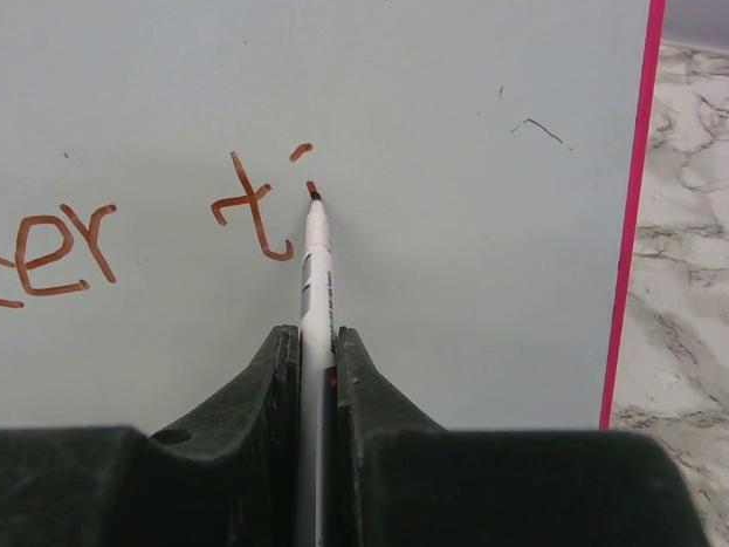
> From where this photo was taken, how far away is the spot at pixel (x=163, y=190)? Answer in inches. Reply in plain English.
In camera coordinates, the spot at pixel (x=163, y=190) has a depth of 6.9 in.
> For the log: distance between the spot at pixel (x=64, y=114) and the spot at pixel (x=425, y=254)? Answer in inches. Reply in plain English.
The actual distance between the spot at pixel (x=64, y=114) and the spot at pixel (x=425, y=254) is close to 5.5 in.
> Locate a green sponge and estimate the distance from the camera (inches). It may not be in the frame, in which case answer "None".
None
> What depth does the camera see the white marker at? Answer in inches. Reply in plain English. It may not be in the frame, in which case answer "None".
Seen from the camera, the white marker lies at a depth of 6.5 in.
